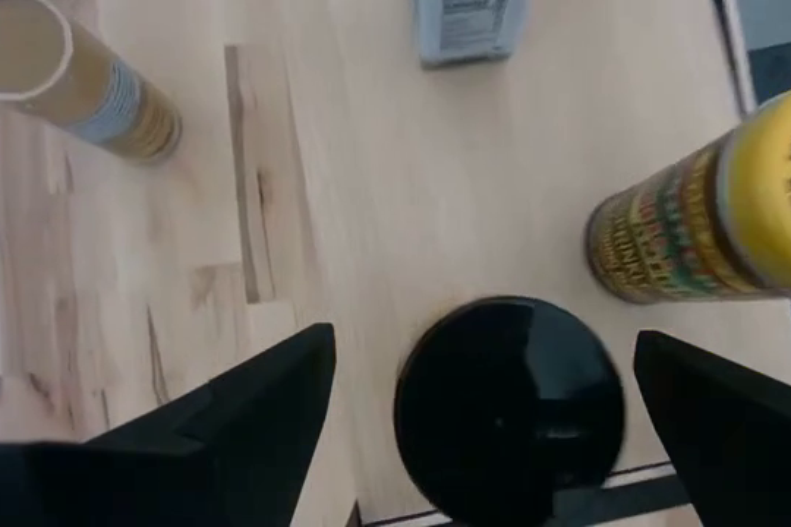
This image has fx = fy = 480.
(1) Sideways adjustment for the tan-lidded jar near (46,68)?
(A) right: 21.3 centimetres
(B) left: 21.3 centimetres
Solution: B
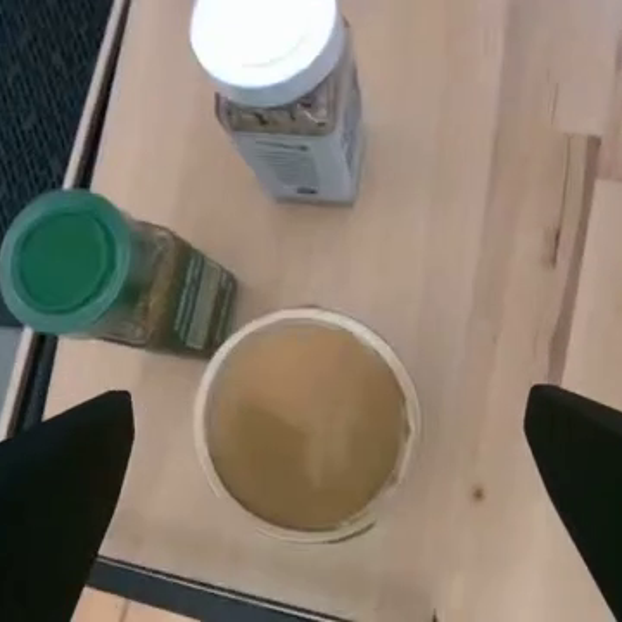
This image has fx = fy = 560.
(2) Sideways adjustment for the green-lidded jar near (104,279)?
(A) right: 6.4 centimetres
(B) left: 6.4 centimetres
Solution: B
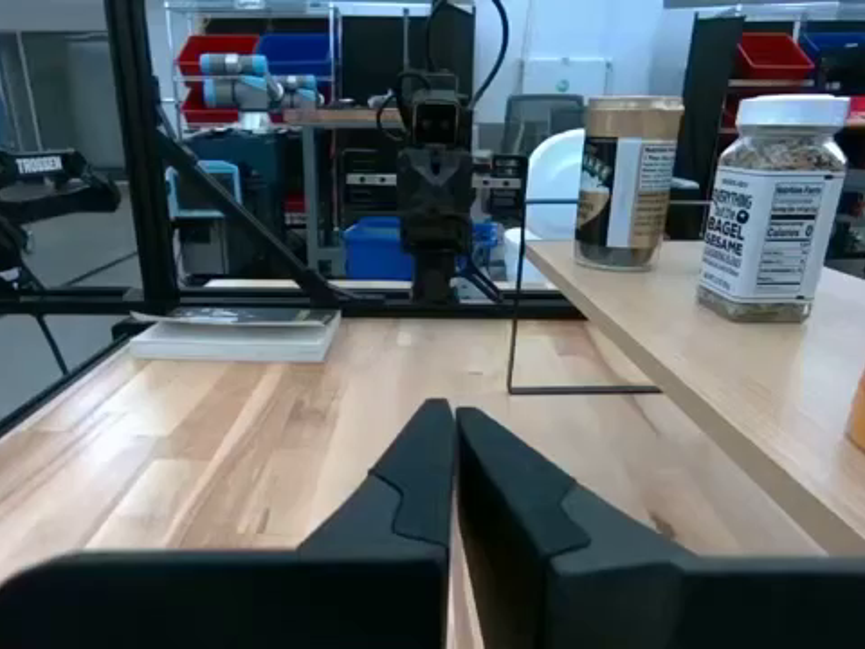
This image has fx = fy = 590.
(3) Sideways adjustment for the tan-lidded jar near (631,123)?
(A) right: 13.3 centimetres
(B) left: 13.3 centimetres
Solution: A
